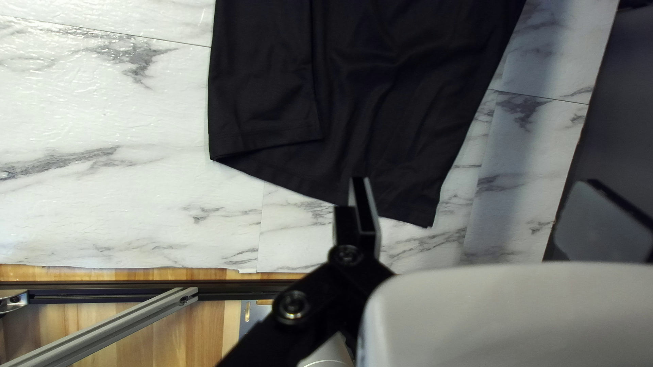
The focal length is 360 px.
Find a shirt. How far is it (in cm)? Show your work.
Pixel: (381, 88)
Endpoints: (208, 113), (475, 113)
Size in pixels = 475 - 208 = 267 px
True size ≈ 34.8 cm
Depth = focal length · true size / size in pixels = 360 · 34.8 / 267 = 46.9 cm
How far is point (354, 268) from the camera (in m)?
0.101
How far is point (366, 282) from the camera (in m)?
0.096
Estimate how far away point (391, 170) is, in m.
0.484
